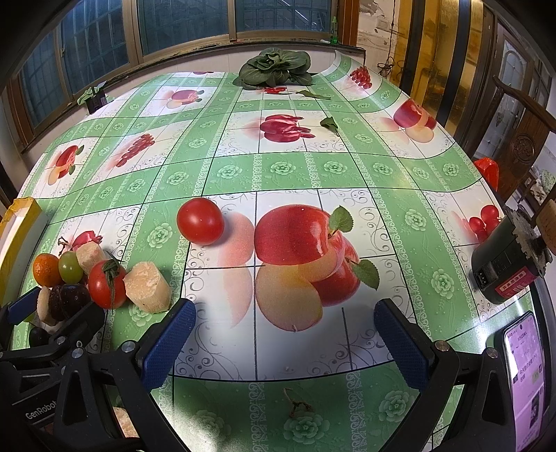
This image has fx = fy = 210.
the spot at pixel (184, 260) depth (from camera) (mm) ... 131
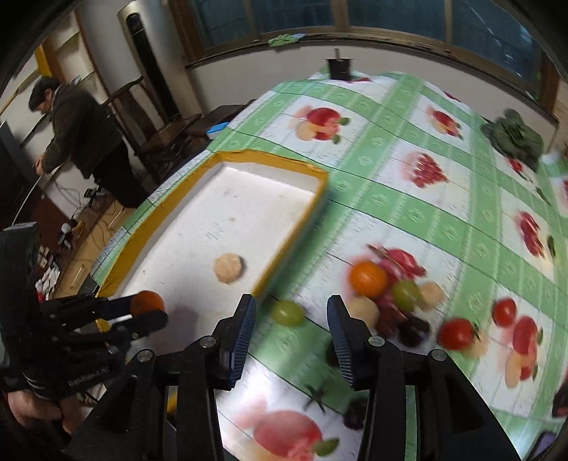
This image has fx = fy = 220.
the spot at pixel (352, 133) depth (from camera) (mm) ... 314
